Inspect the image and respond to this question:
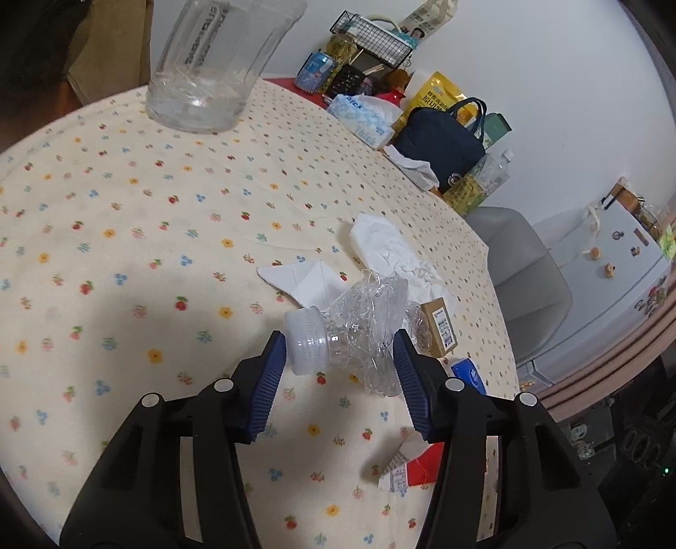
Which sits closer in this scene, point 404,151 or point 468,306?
point 468,306

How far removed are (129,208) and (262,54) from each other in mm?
194

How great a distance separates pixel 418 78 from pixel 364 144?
0.530 metres

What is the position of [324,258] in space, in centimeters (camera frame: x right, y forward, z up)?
(-1.1, 20.9, 1.0)

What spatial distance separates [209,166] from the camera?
19.0 centimetres

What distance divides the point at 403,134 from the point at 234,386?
27.79 inches

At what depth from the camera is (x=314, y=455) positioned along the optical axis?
0.111 m

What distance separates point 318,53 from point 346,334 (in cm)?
65.6

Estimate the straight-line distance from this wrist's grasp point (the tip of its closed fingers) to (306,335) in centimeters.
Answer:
2.2

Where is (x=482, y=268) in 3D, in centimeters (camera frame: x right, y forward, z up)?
(30.3, 48.6, 0.4)

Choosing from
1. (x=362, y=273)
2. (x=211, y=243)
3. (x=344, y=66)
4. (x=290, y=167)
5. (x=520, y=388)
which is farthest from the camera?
(x=520, y=388)

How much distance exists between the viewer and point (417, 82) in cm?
70.9

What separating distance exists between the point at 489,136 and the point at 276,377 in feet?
3.367

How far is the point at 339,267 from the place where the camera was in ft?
0.696

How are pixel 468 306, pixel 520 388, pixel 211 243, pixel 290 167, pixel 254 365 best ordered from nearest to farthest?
pixel 254 365, pixel 211 243, pixel 290 167, pixel 468 306, pixel 520 388

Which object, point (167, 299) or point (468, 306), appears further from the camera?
point (468, 306)

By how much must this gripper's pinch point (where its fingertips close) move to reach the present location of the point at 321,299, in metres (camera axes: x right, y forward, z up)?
(-0.011, 0.045, 0.015)

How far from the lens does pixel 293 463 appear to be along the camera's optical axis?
10.3 centimetres

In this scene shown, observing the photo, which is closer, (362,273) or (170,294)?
(170,294)

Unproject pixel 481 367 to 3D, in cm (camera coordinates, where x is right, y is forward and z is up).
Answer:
(17.2, 26.1, -11.5)

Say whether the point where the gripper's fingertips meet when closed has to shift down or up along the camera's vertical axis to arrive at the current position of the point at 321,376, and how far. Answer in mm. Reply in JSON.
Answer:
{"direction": "down", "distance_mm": 27}

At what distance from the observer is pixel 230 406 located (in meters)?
0.067

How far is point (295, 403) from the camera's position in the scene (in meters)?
0.125

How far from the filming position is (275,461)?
0.324 feet

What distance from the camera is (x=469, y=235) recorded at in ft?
1.846

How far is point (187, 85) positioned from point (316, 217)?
0.187 metres

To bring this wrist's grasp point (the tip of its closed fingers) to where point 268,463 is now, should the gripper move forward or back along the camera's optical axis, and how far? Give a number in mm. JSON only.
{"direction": "back", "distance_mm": 34}
